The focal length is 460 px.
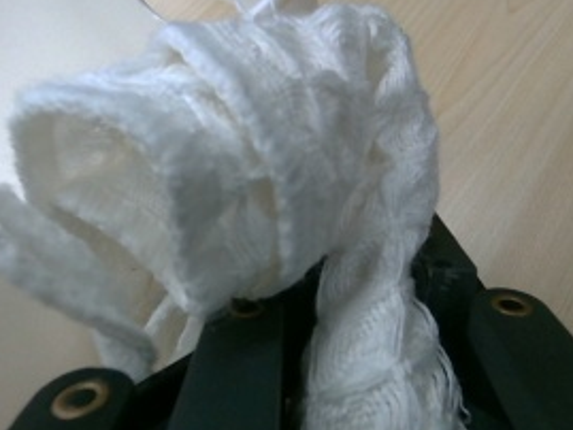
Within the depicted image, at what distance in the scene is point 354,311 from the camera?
2.77 inches

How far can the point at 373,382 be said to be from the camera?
64 millimetres

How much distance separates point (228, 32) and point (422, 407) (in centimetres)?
5.9

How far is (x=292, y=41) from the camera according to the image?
0.068m

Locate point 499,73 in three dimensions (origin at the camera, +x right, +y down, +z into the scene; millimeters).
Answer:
(117, -78, 245)

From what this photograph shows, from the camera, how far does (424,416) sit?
0.063 m

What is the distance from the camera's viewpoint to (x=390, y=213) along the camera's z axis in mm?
75

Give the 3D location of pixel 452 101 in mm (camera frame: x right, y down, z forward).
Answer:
(91, -62, 246)

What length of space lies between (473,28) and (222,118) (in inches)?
10.19

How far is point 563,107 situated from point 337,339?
214 mm

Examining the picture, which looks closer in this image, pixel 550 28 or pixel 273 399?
pixel 273 399

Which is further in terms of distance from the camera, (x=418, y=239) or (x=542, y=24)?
(x=542, y=24)

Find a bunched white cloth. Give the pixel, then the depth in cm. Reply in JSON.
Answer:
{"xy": [267, 169], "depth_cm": 6.3}

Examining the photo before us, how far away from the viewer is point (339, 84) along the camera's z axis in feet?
0.223

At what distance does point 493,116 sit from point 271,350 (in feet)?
0.696

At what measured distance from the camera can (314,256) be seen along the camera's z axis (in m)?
0.072

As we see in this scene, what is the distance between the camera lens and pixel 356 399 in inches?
2.52
